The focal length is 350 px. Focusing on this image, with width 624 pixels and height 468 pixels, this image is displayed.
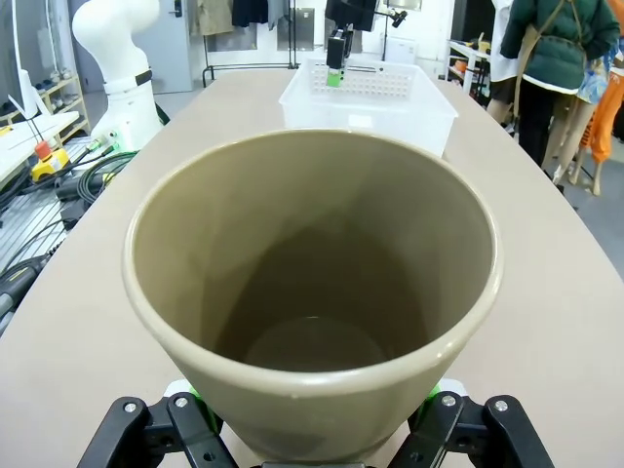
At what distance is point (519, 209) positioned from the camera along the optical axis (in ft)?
1.19

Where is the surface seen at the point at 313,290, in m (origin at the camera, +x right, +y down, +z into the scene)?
(0.000, 0.018, 0.148)

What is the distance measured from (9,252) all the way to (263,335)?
666 millimetres

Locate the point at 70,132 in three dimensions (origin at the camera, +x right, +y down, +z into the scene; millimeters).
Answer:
(-2287, -1081, 2667)

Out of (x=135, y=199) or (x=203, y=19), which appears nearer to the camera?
(x=135, y=199)

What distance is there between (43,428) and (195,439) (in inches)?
7.40

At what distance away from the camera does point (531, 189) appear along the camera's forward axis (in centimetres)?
39.7

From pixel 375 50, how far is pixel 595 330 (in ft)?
12.51

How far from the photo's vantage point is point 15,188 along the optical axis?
1.953 feet

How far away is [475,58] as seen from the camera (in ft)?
7.37

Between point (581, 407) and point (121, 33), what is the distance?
88.3 cm

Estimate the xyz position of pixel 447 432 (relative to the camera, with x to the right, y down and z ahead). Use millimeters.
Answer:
(36, 50, 82)

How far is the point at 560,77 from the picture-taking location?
1.21m

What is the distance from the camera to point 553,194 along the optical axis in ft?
1.29

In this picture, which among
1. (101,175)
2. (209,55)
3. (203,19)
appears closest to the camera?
(101,175)

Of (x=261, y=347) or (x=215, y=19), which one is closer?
(x=261, y=347)

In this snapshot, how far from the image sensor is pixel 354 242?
0.425 feet

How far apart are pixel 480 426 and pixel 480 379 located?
14.4 centimetres

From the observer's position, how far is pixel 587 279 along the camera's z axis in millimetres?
277

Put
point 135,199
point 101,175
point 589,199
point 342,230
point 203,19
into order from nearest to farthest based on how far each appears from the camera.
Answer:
point 342,230 < point 135,199 < point 101,175 < point 589,199 < point 203,19

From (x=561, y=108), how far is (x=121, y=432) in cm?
223.8

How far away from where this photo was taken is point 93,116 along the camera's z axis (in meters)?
3.15

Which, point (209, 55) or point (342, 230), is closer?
point (342, 230)
